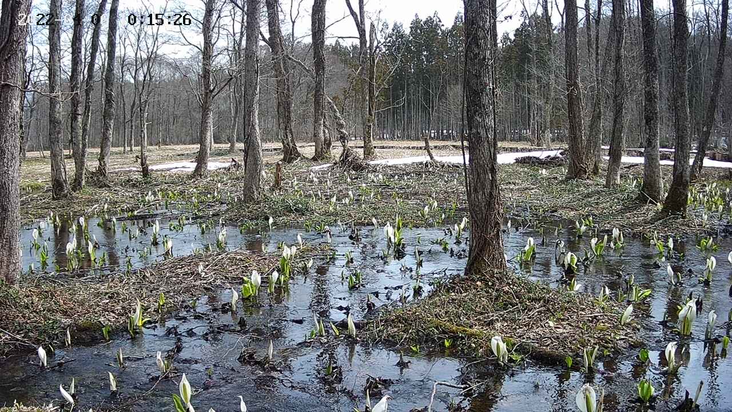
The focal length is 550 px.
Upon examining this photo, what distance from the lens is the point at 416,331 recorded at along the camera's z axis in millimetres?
5055

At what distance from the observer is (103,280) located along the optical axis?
22.0ft

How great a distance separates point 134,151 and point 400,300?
4056 cm

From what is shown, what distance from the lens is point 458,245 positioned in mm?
8867

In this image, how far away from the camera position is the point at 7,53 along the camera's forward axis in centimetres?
519

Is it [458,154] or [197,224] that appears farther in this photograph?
[458,154]

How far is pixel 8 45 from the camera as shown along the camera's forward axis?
5168mm

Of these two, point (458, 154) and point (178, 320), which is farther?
point (458, 154)

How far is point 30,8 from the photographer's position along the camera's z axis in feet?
17.5

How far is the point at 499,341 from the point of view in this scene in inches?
173

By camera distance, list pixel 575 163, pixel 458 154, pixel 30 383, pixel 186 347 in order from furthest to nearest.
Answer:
1. pixel 458 154
2. pixel 575 163
3. pixel 186 347
4. pixel 30 383

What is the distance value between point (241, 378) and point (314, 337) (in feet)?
3.00

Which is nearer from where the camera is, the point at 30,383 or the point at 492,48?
the point at 30,383

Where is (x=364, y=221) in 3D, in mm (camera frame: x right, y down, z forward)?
(-29, 308, 11109)

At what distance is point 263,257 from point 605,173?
1453 centimetres

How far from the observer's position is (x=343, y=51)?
64.7 m

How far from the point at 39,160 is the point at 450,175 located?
28.0 m

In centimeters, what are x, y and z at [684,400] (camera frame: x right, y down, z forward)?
(217, 133, 372)

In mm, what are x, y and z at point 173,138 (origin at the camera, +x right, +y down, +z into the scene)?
(-24333, -8497, 69188)

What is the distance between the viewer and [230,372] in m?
4.43

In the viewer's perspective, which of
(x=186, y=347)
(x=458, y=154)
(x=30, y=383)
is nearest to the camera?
(x=30, y=383)

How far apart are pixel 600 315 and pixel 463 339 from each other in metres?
1.38

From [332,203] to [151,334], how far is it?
284 inches
